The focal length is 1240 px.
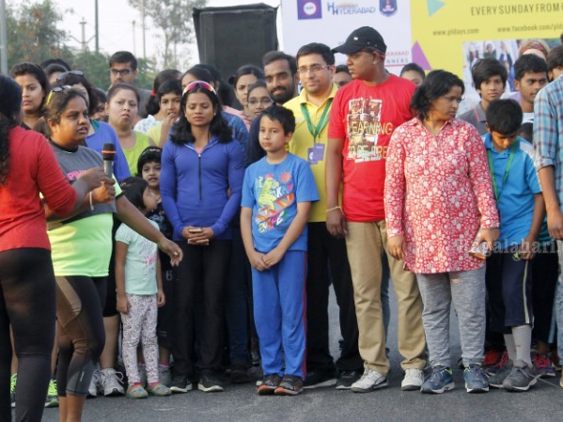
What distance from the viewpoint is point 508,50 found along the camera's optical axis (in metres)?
16.0

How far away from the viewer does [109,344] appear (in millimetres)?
8936

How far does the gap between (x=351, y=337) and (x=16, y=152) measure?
3.67 m

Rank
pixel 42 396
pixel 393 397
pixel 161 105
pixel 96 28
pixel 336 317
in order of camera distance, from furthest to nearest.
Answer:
pixel 96 28 > pixel 336 317 > pixel 161 105 > pixel 393 397 > pixel 42 396

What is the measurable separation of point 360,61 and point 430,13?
7.33m

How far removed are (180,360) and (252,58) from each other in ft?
27.5

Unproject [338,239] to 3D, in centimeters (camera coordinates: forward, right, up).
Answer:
(909, 42, -21)

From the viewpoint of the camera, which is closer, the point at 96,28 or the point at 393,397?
the point at 393,397

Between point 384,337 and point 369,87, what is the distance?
5.85ft

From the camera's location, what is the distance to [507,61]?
52.3 feet

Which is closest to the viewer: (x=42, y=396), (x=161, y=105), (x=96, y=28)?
(x=42, y=396)

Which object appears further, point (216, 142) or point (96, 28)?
point (96, 28)

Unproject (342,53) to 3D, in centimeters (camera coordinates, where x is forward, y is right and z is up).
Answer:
(882, 43, 111)

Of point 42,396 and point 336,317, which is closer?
point 42,396

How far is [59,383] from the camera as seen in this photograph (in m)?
6.91

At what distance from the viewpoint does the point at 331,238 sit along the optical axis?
30.0 ft

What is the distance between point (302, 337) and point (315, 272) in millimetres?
596

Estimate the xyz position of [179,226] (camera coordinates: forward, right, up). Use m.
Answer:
(9.09, -0.74, -0.11)

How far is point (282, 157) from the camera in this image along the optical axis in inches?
353

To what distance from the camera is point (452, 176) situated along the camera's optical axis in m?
8.54

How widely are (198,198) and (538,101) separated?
250 cm

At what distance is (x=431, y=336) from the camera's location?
8620 millimetres

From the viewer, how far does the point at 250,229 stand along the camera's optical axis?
29.3 feet
